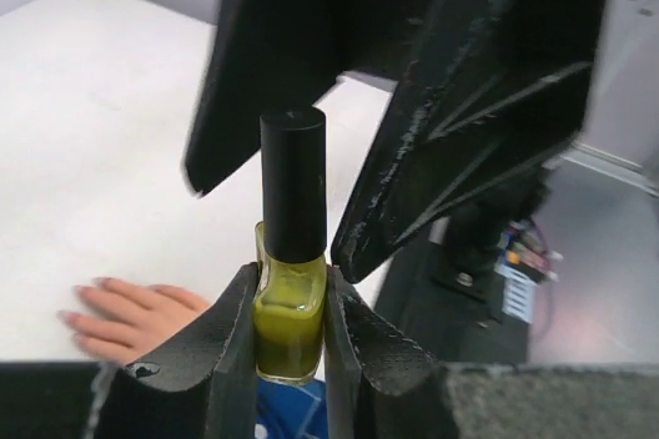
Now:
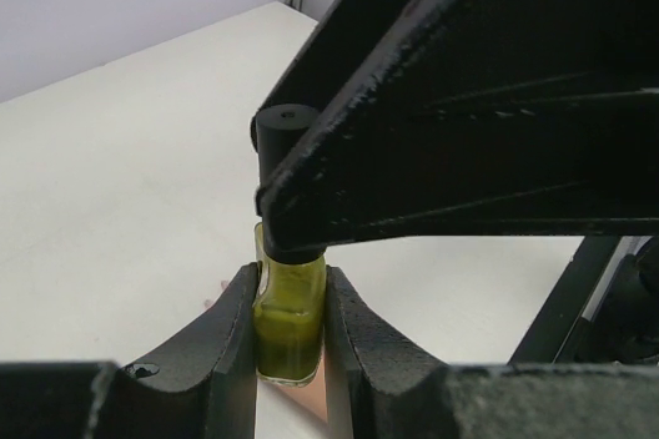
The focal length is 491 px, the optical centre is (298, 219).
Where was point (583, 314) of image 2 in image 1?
[433, 239]
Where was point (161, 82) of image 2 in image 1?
out of view
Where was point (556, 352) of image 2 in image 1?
[415, 279]
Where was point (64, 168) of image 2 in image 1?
out of view
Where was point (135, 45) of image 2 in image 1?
out of view
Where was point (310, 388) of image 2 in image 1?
hidden
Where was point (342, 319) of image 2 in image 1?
on the gripper
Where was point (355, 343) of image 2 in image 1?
on the gripper
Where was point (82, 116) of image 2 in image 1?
out of view
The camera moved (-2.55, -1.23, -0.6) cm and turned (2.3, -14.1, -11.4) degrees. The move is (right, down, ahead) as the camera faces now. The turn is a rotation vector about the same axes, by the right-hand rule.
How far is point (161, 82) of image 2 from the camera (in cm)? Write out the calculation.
In image 1: out of view, so can't triangulate
Depth ≈ 74.5 cm
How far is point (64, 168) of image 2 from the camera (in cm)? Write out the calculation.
In image 1: out of view, so can't triangulate
Depth ≈ 60.1 cm
